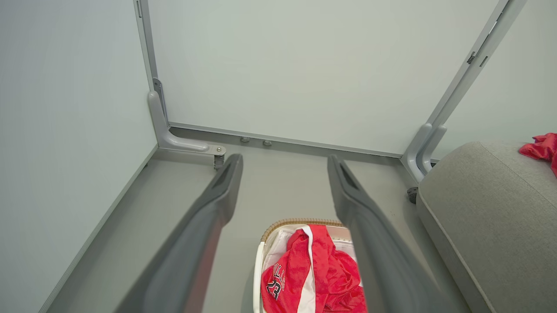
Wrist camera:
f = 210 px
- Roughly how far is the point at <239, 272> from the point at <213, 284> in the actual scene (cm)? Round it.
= 6
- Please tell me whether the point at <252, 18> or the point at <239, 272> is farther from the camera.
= point at <252, 18>
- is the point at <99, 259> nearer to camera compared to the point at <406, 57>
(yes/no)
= yes
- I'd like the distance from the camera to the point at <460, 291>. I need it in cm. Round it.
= 52
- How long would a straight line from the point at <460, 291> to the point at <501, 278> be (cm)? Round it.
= 18
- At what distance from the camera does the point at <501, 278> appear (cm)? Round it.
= 39
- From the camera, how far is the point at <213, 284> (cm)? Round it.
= 46
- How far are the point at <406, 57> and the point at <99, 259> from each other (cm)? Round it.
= 97
